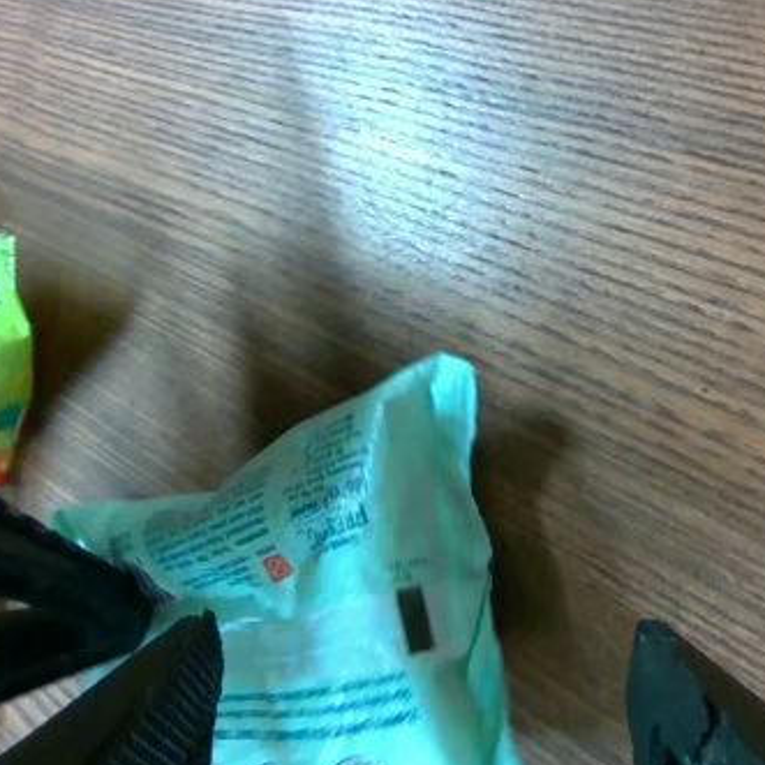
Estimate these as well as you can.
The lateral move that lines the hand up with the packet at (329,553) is 0.7 inches to the left.
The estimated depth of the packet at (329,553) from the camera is 5.4 inches.
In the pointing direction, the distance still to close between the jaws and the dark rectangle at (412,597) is 1.2 inches.
